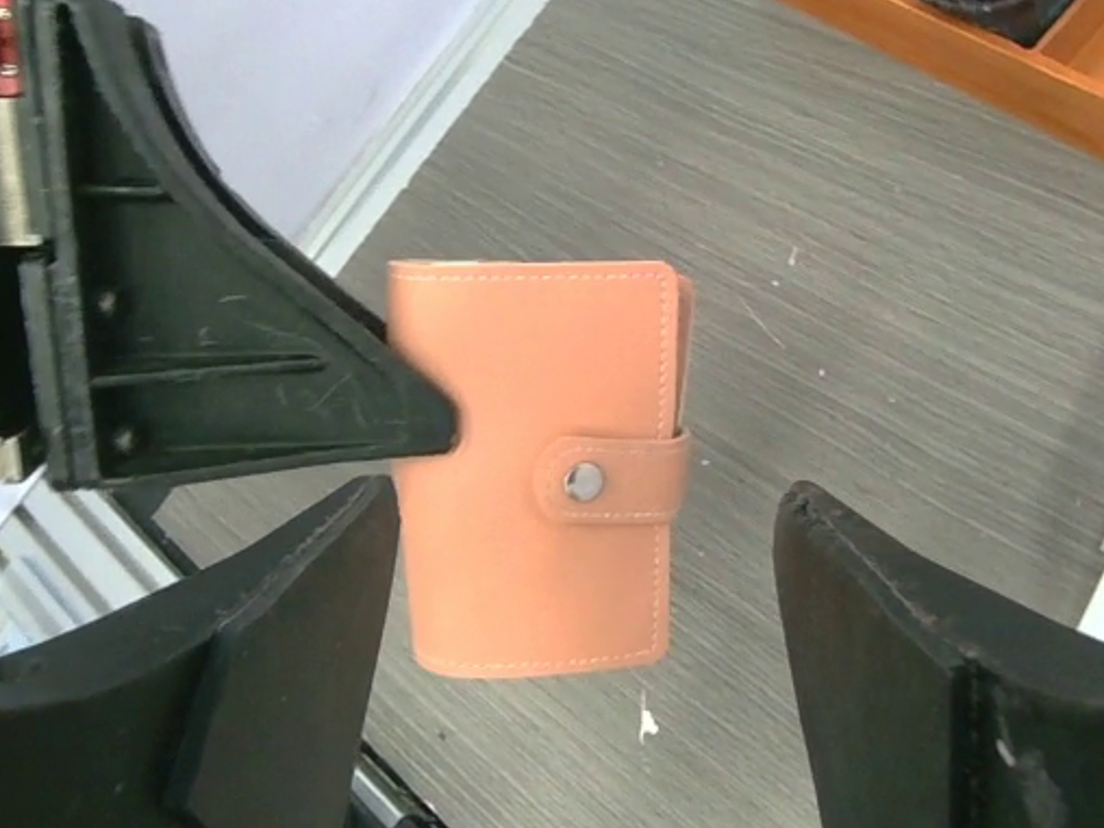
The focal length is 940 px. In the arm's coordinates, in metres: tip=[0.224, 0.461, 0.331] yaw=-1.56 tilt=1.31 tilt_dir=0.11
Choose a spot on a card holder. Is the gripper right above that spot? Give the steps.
Card holder: pixel (548, 342)
Where the gripper would land: (821, 695)
Offset right in the image ≈ -0.025 m
Offset up in the image ≈ 0.054 m
Image right, in the arm's axes = (cos(yaw), sin(yaw)) = (cos(-1.56), sin(-1.56)) = (0.011, -1.000)
Image up, in the arm's axes = (-sin(yaw), cos(yaw)) = (1.000, 0.011)
Move = offset right · image right + offset up · image up = -0.025 · (0.011, -1.000) + 0.054 · (1.000, 0.011) = (0.054, 0.026) m
Target = tip + move = (0.224, 0.461) + (0.054, 0.026) = (0.278, 0.487) m
Length of the move = √(0.054² + 0.026²) = 0.060 m
Lined up (within 0.02 m)? 0.060 ≥ 0.02, so no
